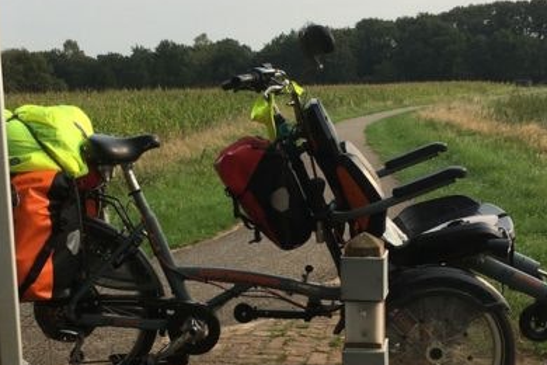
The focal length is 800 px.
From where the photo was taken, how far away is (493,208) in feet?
14.9

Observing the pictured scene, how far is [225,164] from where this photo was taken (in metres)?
3.94

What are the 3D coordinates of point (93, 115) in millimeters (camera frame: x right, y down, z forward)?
(-5270, -1946, 23357)

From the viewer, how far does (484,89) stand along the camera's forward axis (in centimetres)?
7881

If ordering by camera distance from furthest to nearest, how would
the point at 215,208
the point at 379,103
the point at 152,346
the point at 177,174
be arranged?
1. the point at 379,103
2. the point at 177,174
3. the point at 215,208
4. the point at 152,346

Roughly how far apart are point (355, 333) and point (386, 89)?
59.0 meters

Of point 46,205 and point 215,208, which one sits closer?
point 46,205

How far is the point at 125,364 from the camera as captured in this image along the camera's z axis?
4.40m

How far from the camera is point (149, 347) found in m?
4.42

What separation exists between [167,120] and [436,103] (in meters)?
27.1

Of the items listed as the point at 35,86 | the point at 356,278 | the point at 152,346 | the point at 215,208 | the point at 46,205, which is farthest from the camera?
the point at 35,86

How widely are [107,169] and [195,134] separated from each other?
1871 centimetres

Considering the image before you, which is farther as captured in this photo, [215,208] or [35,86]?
[35,86]

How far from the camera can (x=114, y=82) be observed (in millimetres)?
39229

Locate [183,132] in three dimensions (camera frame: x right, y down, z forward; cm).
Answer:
(-265, -145, 2340)

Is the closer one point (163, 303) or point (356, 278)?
point (356, 278)

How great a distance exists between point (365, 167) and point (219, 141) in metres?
16.7

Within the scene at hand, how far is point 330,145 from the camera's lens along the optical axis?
151 inches

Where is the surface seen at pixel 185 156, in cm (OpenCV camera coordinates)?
(-192, -57, 1748)

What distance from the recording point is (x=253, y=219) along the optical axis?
3.99m

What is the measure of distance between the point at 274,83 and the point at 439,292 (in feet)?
4.25

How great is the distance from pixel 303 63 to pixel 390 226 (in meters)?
0.93

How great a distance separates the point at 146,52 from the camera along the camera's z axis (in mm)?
48096
